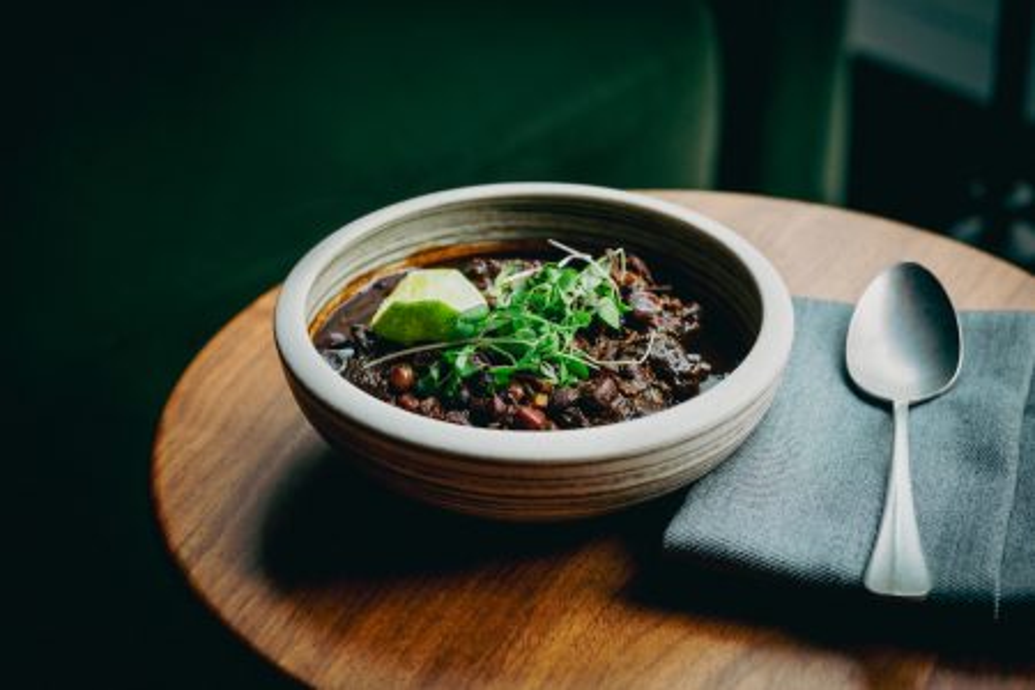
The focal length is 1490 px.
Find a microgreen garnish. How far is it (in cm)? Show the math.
Position in the image: (532, 325)
Endpoints: (366, 364), (624, 270)
Size in the image = √((624 - 366)² + (364 - 270)²) = 275 px
Physical size ≈ 10.4 cm
Distance = focal length × physical size / size in the image = 1490 × 10.4 / 275 = 56.3 cm
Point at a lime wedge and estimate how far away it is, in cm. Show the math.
Position in the image: (426, 307)
Endpoints: (373, 330), (477, 288)
Size in the image = √((477 - 373)² + (330 - 288)²) = 112 px
Physical size ≈ 4.2 cm
Distance = focal length × physical size / size in the image = 1490 × 4.2 / 112 = 55.9 cm
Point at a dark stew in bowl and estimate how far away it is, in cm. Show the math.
Position in the image: (530, 343)
Endpoints: (313, 339), (727, 348)
Size in the image = √((727 - 313)² + (348 - 339)²) = 414 px
Physical size ≈ 15.6 cm
Distance = focal length × physical size / size in the image = 1490 × 15.6 / 414 = 56.1 cm
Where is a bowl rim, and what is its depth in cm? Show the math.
Position in the image: (523, 440)
Endpoints: (274, 339), (790, 353)
Size in the image = √((790 - 274)² + (353 - 339)²) = 516 px
Physical size ≈ 17.5 cm
Distance = focal length × physical size / size in the image = 1490 × 17.5 / 516 = 50.5 cm
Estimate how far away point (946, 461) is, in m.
0.544
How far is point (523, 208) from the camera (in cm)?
63.6
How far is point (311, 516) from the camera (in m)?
0.559
